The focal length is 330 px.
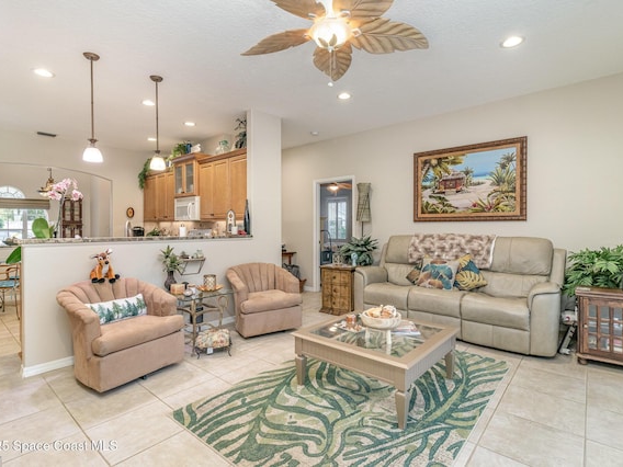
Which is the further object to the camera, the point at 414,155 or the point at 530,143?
the point at 414,155

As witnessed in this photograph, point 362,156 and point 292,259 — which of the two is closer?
point 362,156

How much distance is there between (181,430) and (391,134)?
4.70m

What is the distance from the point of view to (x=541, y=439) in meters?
1.96

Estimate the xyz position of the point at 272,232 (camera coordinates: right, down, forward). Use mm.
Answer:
(-569, -8, 4902)

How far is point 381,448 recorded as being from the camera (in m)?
1.88

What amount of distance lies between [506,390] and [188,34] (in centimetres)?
384

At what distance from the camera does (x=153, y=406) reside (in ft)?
7.85

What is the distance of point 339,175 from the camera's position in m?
5.89

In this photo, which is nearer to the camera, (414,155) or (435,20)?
(435,20)

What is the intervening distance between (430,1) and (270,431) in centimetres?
310

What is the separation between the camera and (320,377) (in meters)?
2.77

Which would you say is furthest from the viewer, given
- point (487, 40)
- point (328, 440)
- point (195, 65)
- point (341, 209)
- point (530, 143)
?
point (341, 209)

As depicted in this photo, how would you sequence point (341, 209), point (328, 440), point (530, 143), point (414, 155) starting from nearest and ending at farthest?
point (328, 440) → point (530, 143) → point (414, 155) → point (341, 209)

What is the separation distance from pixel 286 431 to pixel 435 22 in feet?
10.3

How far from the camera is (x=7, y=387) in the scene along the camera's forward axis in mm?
2712

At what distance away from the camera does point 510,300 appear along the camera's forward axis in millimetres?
3354

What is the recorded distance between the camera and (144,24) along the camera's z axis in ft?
8.69

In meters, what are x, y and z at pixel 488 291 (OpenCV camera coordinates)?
(2.06, 0.67, 3.80)

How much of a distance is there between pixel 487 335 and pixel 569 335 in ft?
2.67

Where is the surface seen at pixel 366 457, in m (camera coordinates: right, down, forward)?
(0.31, 1.23, 1.81)

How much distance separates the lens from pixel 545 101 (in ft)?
12.6

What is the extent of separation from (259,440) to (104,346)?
4.48 feet
